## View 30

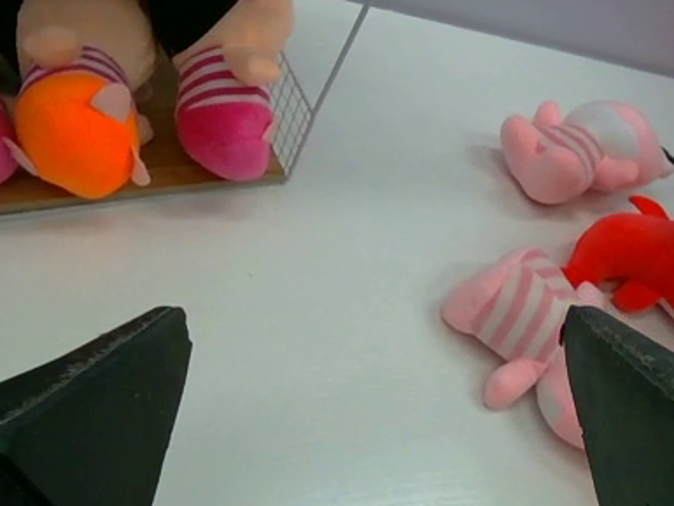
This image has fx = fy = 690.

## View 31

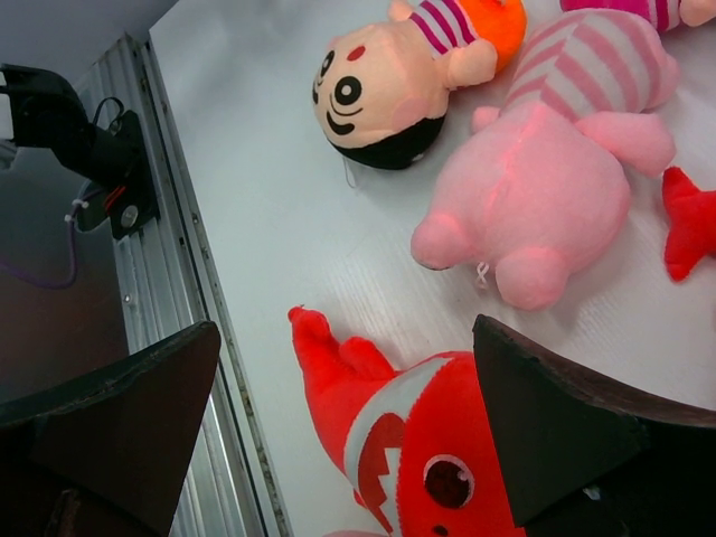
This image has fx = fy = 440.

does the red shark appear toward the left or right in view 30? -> Right.
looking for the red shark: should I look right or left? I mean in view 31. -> Right.
